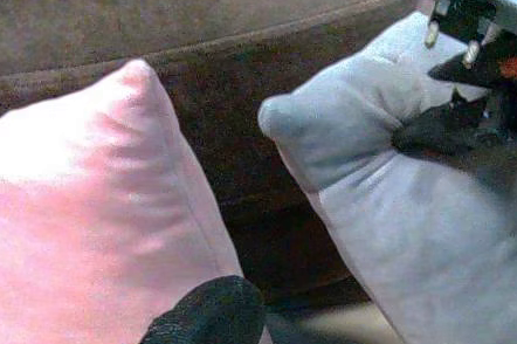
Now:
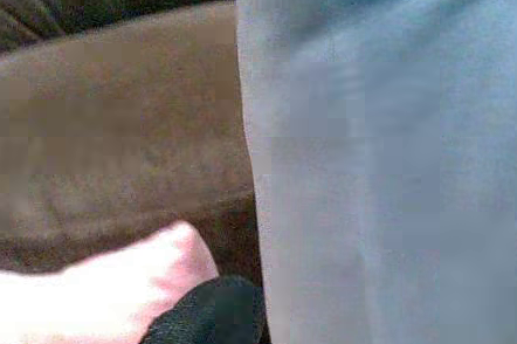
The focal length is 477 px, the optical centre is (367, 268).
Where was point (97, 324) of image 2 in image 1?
[43, 170]
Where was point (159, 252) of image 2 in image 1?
[111, 90]
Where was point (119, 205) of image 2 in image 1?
[65, 51]
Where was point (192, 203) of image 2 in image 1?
[150, 51]
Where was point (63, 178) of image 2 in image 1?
out of view
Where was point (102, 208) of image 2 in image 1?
[44, 54]
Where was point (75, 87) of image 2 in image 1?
out of view
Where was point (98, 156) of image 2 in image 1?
out of view
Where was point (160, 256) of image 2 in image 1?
[112, 95]
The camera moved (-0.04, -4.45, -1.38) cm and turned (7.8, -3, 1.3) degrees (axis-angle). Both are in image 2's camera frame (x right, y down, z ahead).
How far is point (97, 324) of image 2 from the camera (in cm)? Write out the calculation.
Match in image 1: (43, 170)
Lens distortion: small
Without the rotation = (43, 170) rotated by (-7.8, 3, -1.3) degrees = (82, 245)
Disparity in y = 245 − 324 = -79 px
Pixels from centre = 245 − 268 = -23 px
Depth = (focal length × move down − pixels from centre × move ahead) ÷ disparity = (477 × (-4.45) − (-23) × (-1.38)) ÷ (-79) = (-2122.65 − 31.74) ÷ (-79) = -2154.39 ÷ (-79) = 27.3 cm
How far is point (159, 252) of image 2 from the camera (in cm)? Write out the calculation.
Match in image 1: (111, 90)
Lens distortion: small
Without the rotation = (111, 90) rotated by (-7.8, 3, -1.3) degrees = (148, 169)
Disparity in y = 169 − 252 = -83 px
Pixels from centre = 169 − 268 = -99 px
Depth = (focal length × move down − pixels from centre × move ahead) ÷ disparity = (477 × (-4.45) − (-99) × (-1.38)) ÷ (-83) = (-2122.65 − 136.62) ÷ (-83) = -2259.27 ÷ (-83) = 27.2 cm
